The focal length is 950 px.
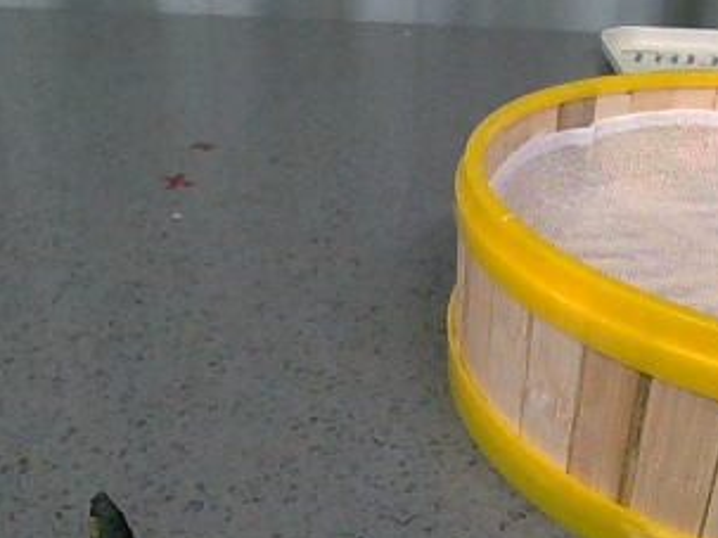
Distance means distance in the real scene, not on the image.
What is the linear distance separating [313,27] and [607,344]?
55.7 centimetres

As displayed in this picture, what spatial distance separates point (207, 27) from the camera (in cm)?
70.6

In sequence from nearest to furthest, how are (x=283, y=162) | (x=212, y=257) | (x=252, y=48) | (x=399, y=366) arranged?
(x=399, y=366)
(x=212, y=257)
(x=283, y=162)
(x=252, y=48)

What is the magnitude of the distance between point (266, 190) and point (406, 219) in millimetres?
68

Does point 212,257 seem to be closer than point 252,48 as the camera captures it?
Yes

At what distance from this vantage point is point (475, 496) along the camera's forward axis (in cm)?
23.7

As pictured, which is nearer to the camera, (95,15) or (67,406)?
(67,406)

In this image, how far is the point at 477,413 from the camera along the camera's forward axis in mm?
250

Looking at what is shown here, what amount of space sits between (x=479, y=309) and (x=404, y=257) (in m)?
0.120

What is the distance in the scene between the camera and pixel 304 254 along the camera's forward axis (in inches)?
14.39

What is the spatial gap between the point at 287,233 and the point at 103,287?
7.7cm

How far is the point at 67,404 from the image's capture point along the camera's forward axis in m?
0.277

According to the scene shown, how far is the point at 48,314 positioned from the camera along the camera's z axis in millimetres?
325

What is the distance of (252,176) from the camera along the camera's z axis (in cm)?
43.9

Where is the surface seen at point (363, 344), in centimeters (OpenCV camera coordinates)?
(0.2, 2.5, 30.5)

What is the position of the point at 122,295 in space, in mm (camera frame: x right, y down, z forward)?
(-81, 10, 338)

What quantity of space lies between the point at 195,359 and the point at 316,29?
17.94 inches

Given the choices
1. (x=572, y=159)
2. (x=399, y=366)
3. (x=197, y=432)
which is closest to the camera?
(x=197, y=432)

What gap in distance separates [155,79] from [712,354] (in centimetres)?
46.3

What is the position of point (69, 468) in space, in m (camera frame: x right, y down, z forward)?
(-0.075, 0.052, 0.250)

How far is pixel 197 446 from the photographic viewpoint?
25.7 cm

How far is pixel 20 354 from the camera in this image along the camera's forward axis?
0.302m

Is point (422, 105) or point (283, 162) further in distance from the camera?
point (422, 105)
